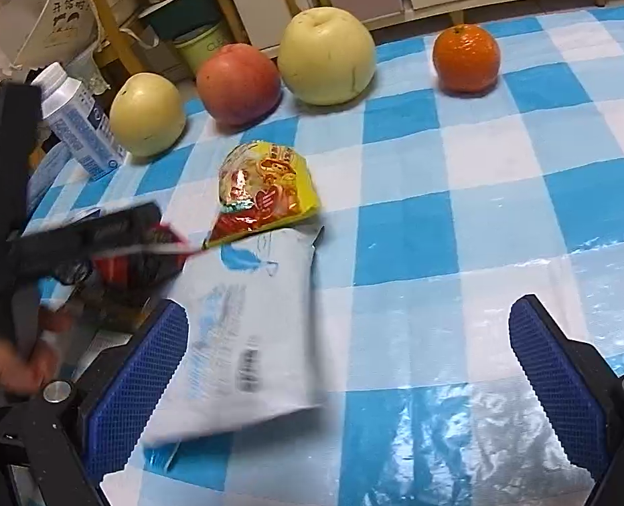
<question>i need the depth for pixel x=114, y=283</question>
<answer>24.7 cm.</answer>
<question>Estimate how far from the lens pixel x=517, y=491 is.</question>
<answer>13.0 cm.</answer>
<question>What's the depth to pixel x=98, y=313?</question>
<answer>27.1 cm.</answer>
